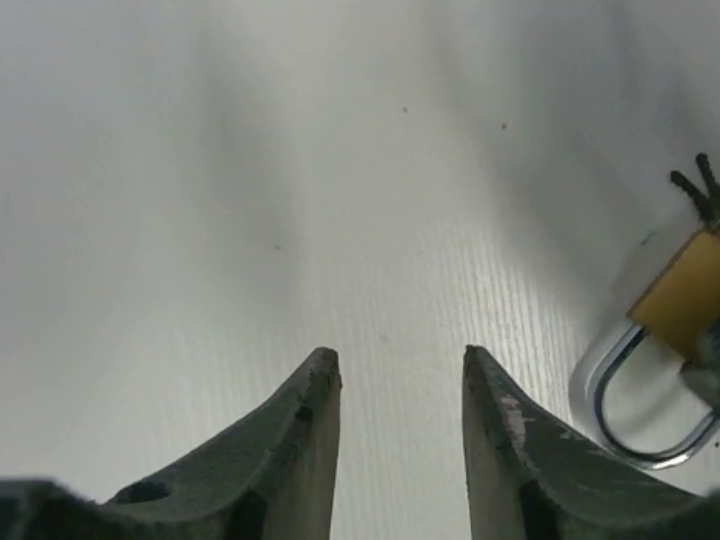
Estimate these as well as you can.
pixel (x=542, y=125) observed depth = 0.279 m.
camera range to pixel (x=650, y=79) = 0.278 m.
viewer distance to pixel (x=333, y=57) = 0.272 m.
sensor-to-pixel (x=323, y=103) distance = 0.274 m.
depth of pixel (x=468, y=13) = 0.273 m.
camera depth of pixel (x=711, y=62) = 0.279 m.
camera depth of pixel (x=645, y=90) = 0.279 m.
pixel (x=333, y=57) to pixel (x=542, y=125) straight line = 0.092 m.
